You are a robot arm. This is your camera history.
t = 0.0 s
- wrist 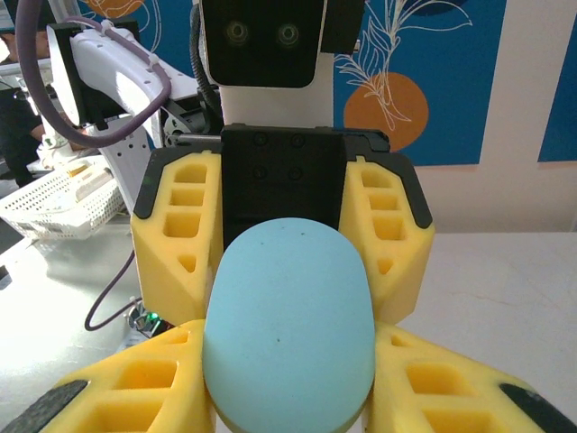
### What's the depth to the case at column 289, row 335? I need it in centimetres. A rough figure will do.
~8 centimetres

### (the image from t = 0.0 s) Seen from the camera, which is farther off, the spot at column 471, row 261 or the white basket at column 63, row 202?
the white basket at column 63, row 202

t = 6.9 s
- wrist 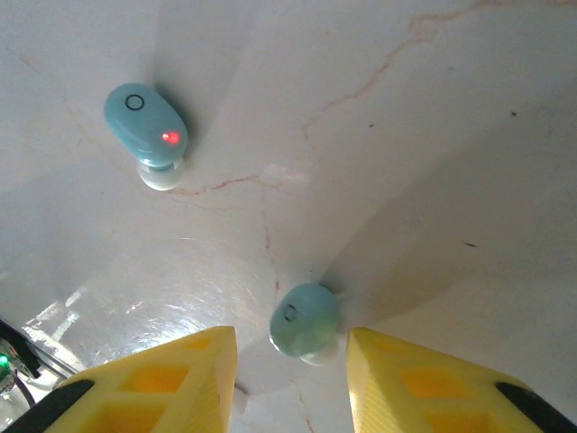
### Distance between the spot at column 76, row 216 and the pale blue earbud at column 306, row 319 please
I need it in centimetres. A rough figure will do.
~11 centimetres

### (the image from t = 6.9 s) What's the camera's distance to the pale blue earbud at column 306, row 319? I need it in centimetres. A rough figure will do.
~9 centimetres

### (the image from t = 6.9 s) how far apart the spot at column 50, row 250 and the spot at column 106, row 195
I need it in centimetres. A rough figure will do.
~9 centimetres

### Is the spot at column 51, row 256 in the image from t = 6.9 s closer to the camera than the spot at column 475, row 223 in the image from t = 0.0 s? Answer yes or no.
yes

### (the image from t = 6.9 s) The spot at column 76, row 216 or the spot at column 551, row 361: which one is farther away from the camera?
the spot at column 76, row 216

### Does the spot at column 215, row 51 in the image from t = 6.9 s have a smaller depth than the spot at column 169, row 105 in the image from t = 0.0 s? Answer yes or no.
yes

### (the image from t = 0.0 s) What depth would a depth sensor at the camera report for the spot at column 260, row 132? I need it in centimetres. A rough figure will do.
~15 centimetres

